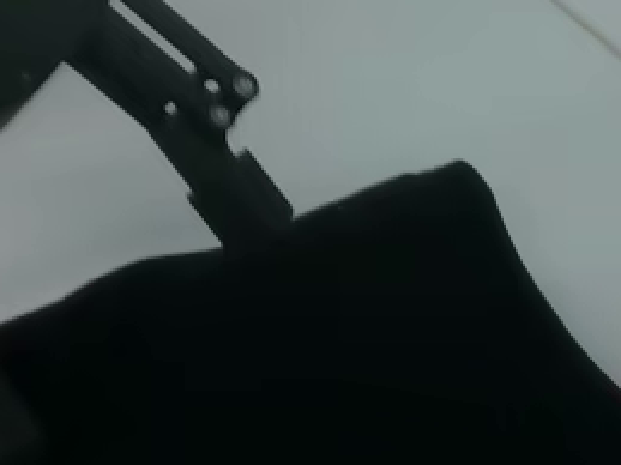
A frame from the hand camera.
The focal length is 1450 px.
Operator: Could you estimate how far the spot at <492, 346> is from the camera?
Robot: 42.5 cm.
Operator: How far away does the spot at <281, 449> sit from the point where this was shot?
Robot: 39.5 cm.
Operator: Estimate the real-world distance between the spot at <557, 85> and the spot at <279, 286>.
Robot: 15.8 cm.
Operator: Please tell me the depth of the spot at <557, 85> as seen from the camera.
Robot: 53.8 cm.
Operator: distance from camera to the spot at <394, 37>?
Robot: 56.5 cm.
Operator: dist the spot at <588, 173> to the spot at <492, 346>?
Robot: 9.7 cm.
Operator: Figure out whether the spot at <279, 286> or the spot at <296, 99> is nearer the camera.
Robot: The spot at <279, 286>.
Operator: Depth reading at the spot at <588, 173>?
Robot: 49.4 cm.
